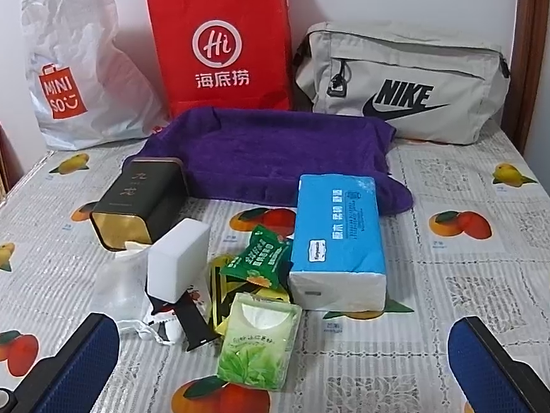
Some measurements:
Not the length, the width: how wide is the green snack sachet @ (260,336) in centimetres? A rough figure will do. Use a full sentence.
Answer:
In reality, the green snack sachet @ (260,336) is 5 centimetres wide.
I want the one farther from the camera, the white foam block @ (179,256) or the purple towel. Use a full sentence.
Answer:
Comparing the white foam block @ (179,256) with the purple towel, the object at greater depth is the purple towel.
Given the green snack sachet @ (260,336) and the red paper bag @ (221,30), return the one closer to the camera. Use a full sentence.
Answer:
Between the green snack sachet @ (260,336) and the red paper bag @ (221,30), the one more in the foreground is the green snack sachet.
